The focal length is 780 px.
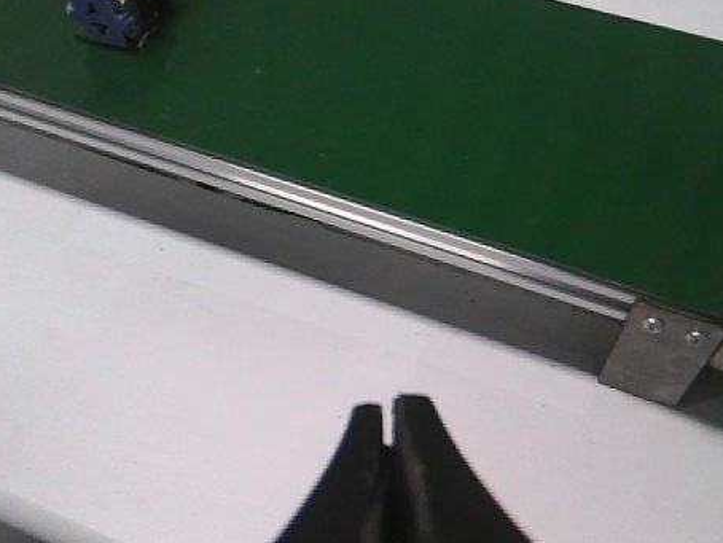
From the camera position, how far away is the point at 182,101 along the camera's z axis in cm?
34.0

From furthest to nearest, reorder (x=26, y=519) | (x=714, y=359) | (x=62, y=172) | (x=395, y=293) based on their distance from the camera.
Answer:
(x=62, y=172)
(x=395, y=293)
(x=26, y=519)
(x=714, y=359)

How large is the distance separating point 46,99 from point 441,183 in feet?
0.57

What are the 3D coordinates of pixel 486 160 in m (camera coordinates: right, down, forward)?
(0.051, -0.046, 0.319)

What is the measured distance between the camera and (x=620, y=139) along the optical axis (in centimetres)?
32.4

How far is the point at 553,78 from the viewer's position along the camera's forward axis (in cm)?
34.2

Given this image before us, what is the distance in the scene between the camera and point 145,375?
1.135 feet

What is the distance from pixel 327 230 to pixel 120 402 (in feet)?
0.38

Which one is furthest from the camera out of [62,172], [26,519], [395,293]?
[62,172]

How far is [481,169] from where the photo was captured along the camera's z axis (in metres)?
0.32

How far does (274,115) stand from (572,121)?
12.7 centimetres

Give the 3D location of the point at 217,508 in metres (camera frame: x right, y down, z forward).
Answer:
(-0.057, 0.093, 0.316)

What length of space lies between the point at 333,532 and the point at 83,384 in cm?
29.1

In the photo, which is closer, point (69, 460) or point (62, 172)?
point (69, 460)

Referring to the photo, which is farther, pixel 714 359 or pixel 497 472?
pixel 497 472

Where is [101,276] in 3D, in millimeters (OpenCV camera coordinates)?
(-122, 2, 373)

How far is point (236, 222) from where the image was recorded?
0.36 metres

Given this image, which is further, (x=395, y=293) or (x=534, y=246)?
(x=395, y=293)

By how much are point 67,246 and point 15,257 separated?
0.02 m

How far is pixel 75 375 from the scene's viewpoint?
34.6 centimetres

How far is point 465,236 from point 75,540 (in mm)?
191

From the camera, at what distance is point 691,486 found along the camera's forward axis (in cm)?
31.7

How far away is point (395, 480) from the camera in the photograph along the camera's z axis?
0.298 feet
